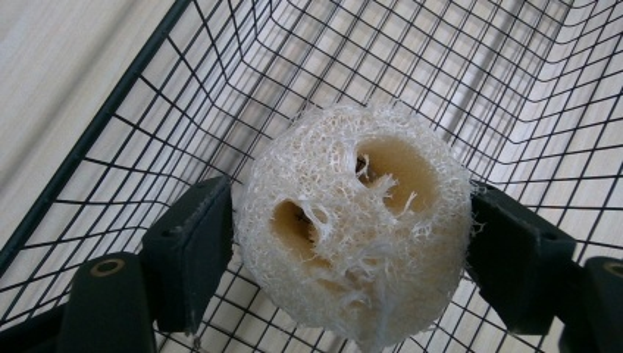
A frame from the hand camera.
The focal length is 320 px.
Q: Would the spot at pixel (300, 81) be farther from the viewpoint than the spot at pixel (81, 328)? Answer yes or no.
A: yes
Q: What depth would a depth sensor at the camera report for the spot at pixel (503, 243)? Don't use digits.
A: seven centimetres
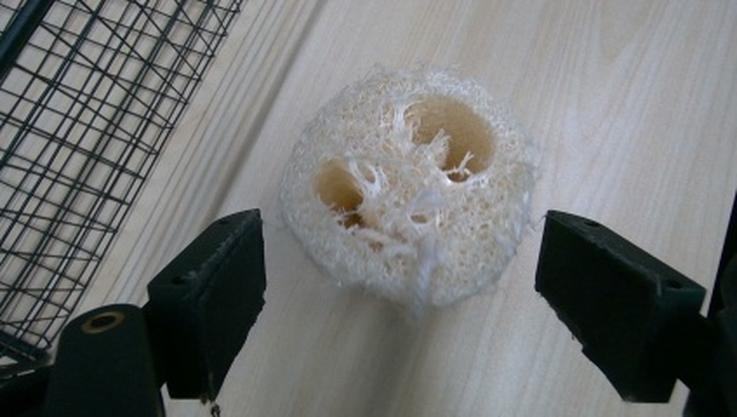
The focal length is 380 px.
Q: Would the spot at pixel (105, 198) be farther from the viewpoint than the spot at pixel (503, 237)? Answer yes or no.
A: yes
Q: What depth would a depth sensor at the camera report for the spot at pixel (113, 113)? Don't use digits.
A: eighteen centimetres
